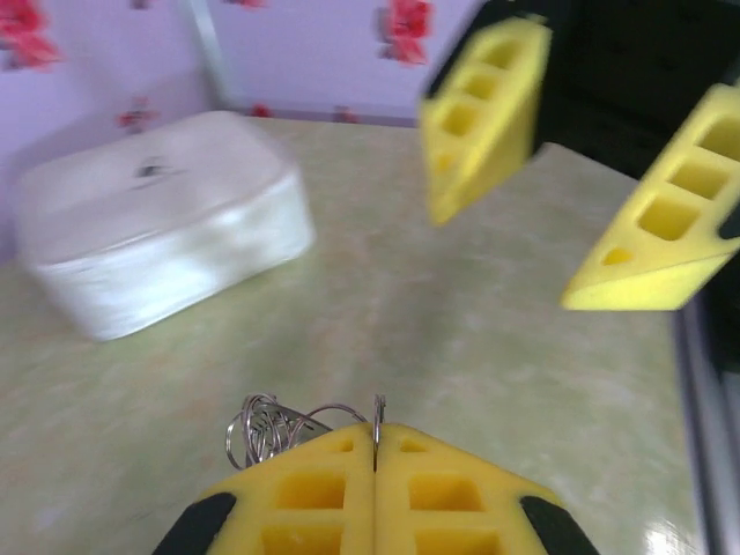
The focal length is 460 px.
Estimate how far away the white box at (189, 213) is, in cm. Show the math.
Actual span ≈ 24.7 cm
Edge pixels: (27, 268), (300, 177)
Span in the image = √((300 - 27)² + (268 - 177)²) = 288 px
Distance from the camera = focal length × actual span / span in the image = 460 × 24.7 / 288 = 39.5 cm
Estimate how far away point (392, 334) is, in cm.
40.0
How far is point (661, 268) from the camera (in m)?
0.11
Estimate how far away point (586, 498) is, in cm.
28.5
